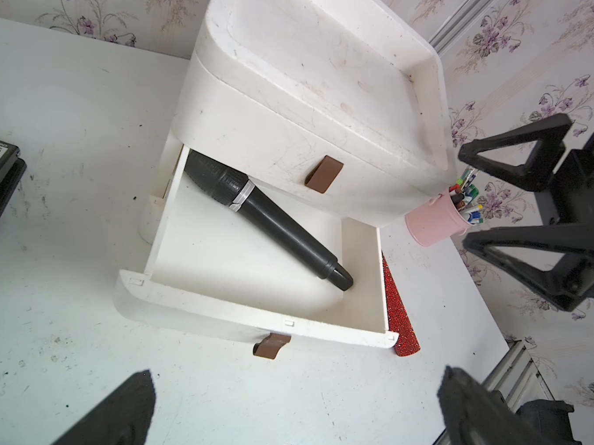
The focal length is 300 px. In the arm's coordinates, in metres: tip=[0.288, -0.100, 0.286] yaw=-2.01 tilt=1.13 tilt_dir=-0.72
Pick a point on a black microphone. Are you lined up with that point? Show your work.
Black microphone: pixel (221, 181)
Where the gripper would land if lowered vertically: (157, 414)
Gap right in the picture: about -0.006 m, ignoring height (the point only appears right of the landing spot because of the viewpoint)
Gap up in the picture: about 0.180 m
Picture right, in the arm's axes = (cos(yaw), sin(yaw)) = (cos(-2.01), sin(-2.01)) = (-0.425, -0.905)
Picture up, in the arm's axes = (-sin(yaw), cos(yaw)) = (0.905, -0.425)
Move = gap right * picture right + gap up * picture up = -0.006 * (-0.425, -0.905) + 0.180 * (0.905, -0.425) = (0.165, -0.071) m
Goal = tip + move = (0.288, -0.100) + (0.165, -0.071) = (0.453, -0.171) m
Length of the move = sqrt(0.165^2 + (-0.071)^2) = 0.180 m
Lined up (within 0.02 m)? 0.180 >= 0.02, so no
